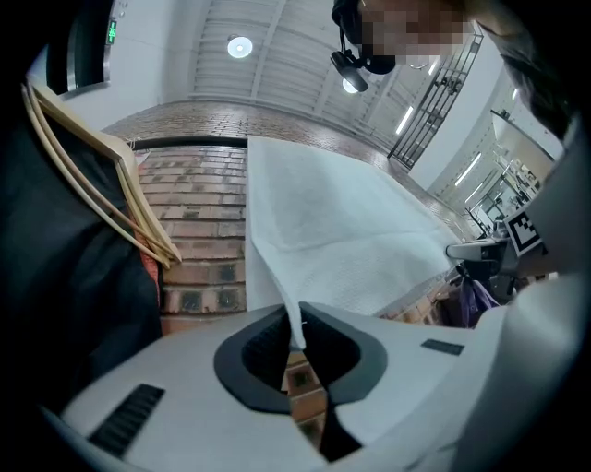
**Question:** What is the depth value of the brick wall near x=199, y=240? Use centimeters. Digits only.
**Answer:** 30

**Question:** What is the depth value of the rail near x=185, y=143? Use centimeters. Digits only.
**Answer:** 24

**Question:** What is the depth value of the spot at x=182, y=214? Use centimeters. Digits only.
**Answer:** 33

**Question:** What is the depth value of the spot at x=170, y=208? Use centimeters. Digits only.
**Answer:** 32

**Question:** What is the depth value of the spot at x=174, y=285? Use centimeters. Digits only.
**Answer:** 22

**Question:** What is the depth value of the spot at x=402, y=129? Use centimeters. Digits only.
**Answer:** 396

